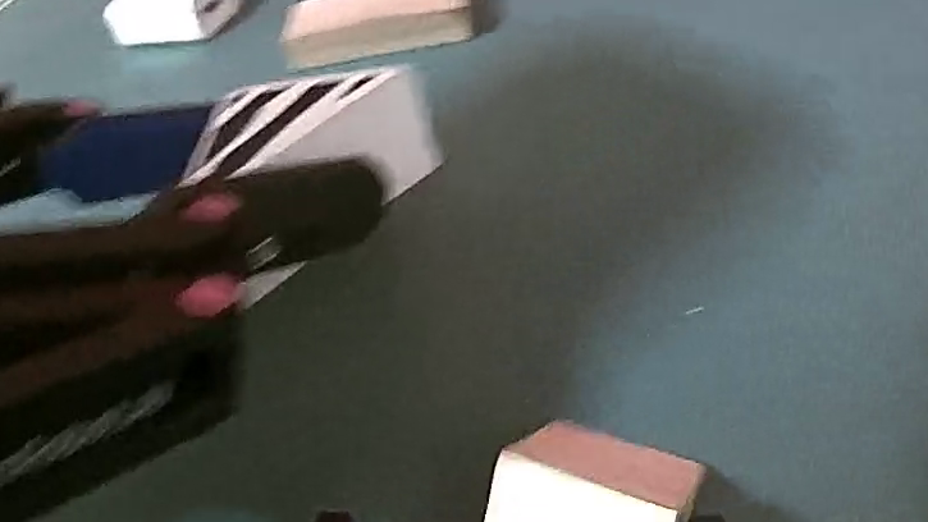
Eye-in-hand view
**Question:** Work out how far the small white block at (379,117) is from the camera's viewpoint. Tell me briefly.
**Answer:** Roughly 15.5 centimeters from the viewpoint.

